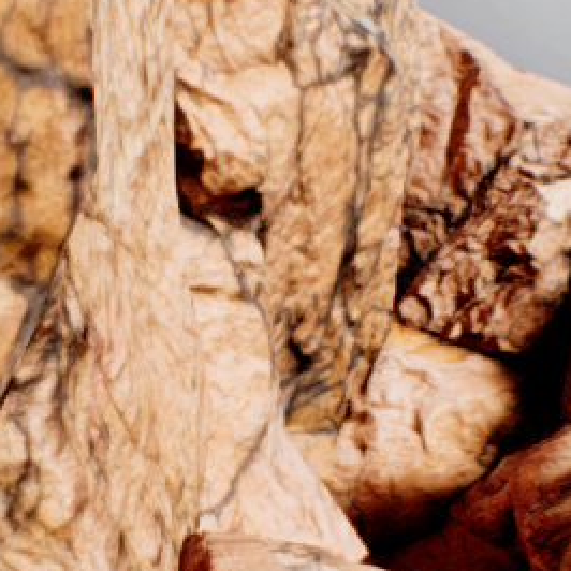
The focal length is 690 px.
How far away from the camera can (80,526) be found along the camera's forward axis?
11.8 meters

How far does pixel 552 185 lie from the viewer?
40.3 meters

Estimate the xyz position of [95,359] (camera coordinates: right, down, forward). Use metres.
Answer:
(-3.71, 1.45, 12.87)

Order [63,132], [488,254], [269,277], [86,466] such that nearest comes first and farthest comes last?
1. [63,132]
2. [86,466]
3. [269,277]
4. [488,254]

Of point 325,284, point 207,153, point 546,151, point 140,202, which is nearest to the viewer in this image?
point 140,202

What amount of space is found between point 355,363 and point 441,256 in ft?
31.8

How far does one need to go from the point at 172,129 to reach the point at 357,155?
10.3 m

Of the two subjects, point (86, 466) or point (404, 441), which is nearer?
point (86, 466)

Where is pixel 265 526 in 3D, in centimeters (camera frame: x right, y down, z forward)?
(-66, 732, 2011)

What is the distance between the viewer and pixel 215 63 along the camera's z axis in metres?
22.5

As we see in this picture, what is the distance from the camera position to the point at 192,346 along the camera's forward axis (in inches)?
735

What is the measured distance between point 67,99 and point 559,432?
2032 centimetres

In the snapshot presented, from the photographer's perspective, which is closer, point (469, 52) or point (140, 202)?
point (140, 202)

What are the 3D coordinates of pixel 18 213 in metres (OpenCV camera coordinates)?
(-2.93, -0.77, 7.31)

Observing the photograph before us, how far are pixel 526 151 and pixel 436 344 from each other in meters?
14.3

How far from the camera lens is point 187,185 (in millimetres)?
22275

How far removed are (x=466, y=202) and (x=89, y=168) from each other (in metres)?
39.9

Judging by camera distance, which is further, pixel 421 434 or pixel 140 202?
pixel 421 434

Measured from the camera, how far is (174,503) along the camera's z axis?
17.2 meters

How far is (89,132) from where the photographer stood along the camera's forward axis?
7.79 meters

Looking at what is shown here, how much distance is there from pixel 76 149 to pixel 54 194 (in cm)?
56

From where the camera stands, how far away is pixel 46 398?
37.1 ft

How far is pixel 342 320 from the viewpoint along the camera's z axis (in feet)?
104
